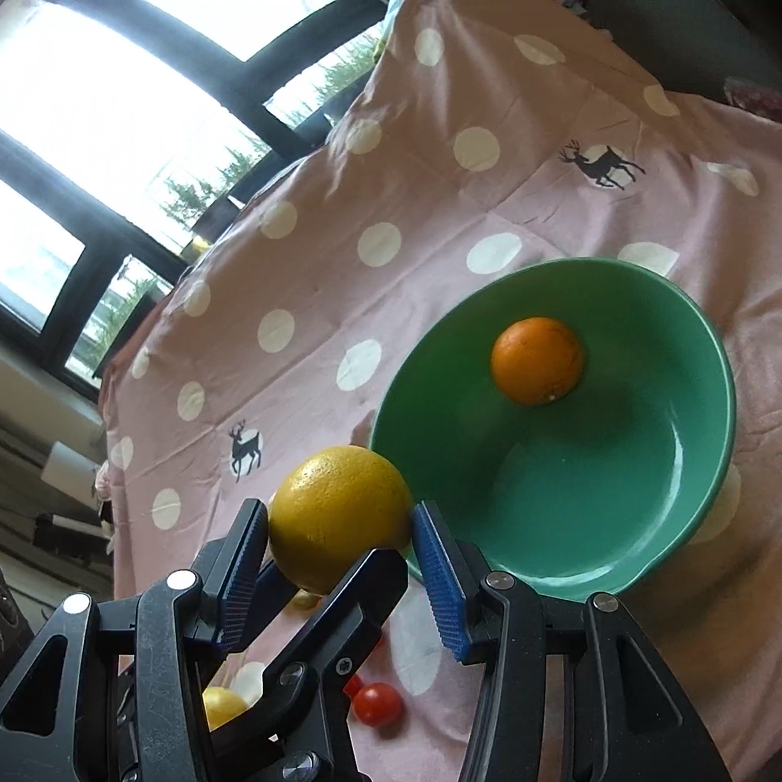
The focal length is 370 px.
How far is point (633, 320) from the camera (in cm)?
16.4
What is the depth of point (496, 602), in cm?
6.9
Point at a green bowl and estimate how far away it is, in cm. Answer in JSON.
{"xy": [576, 492], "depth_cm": 18.6}
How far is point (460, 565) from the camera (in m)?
0.083
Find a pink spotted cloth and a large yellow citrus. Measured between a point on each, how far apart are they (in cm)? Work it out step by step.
Pink spotted cloth: pixel (441, 187), depth ≈ 42.5 cm
Large yellow citrus: pixel (344, 503), depth ≈ 11.1 cm
Difference across the image ≈ 36.1 cm
Depth difference = 42.5 − 11.1 = 31.4 cm
Distance = √(difference across the image² + depth difference²) = √(36.1² + 31.4²) = 47.8 cm
